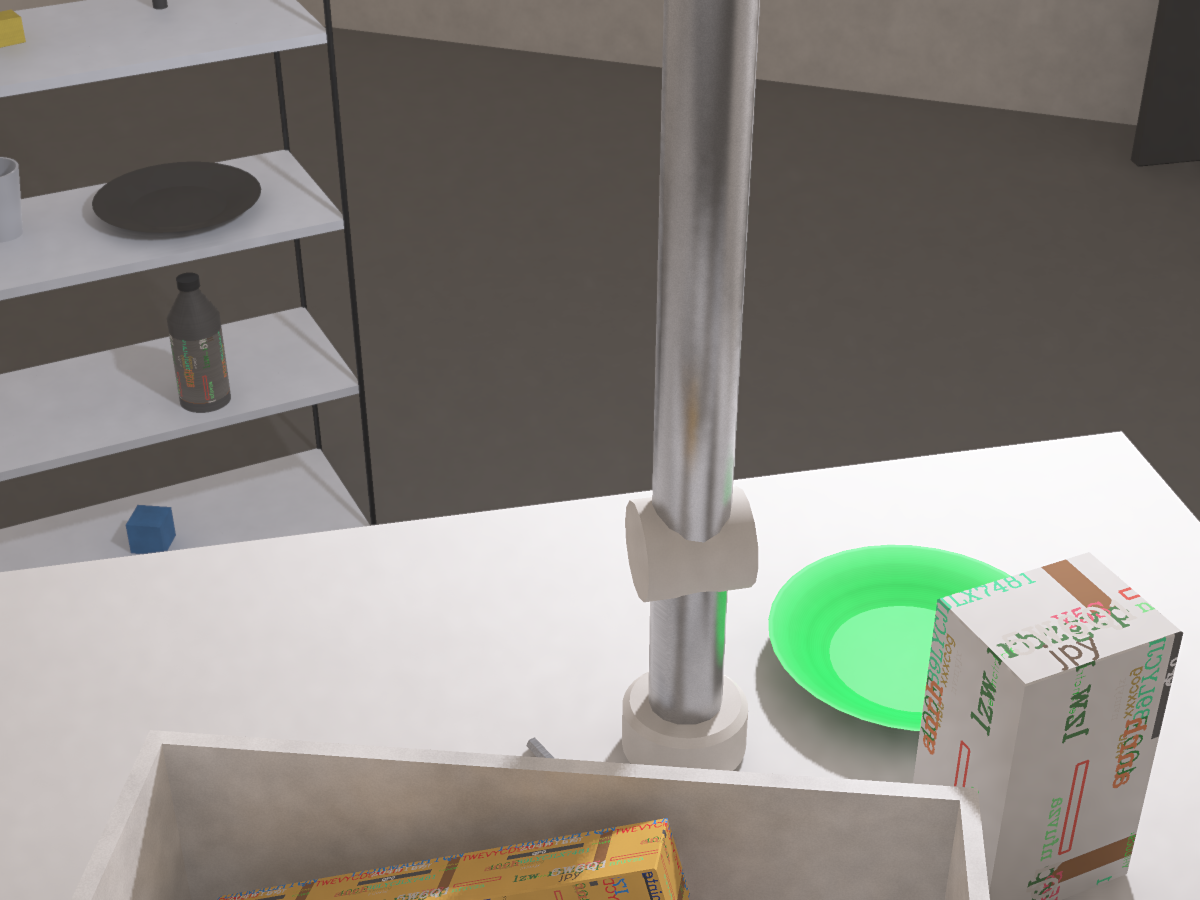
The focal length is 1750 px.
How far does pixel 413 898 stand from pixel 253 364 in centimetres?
179.6

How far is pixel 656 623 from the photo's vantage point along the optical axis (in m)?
0.91

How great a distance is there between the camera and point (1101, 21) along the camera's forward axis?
378.4 centimetres

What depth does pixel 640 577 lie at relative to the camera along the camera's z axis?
891 mm

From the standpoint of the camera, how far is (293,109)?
13.002ft

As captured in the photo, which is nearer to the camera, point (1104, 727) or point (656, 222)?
point (1104, 727)

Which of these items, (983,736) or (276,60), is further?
(276,60)

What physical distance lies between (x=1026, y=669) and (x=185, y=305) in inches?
67.53

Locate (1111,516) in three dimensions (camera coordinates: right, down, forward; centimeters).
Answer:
(34.0, 4.4, 115.9)

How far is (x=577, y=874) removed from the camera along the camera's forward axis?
29.50 inches

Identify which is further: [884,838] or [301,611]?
[301,611]

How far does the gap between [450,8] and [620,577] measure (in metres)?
3.40

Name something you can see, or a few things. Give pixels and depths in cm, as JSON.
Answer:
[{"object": "box", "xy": [1049, 720], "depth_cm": 79.7}]

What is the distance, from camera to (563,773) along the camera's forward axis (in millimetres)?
789

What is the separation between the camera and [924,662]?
102.9 centimetres

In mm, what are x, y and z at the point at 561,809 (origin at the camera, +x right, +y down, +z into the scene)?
(-18, 165, 802)

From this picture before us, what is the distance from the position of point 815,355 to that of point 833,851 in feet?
7.48

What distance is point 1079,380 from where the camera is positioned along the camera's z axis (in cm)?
296.4
